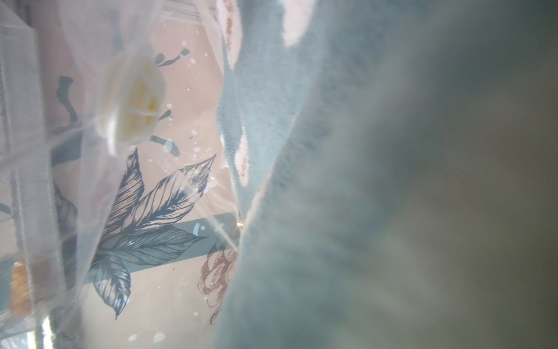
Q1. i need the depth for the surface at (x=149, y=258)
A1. 43.5 cm

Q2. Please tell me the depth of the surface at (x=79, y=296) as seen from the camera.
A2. 39.1 cm

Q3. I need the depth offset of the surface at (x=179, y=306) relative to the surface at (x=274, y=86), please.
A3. 35.5 cm

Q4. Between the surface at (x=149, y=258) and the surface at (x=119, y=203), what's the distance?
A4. 13.0 cm

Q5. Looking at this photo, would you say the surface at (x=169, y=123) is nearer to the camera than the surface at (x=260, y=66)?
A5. Nope

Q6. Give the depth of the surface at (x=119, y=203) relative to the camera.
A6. 41.5 cm

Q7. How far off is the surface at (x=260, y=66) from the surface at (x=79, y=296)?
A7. 55.9 cm

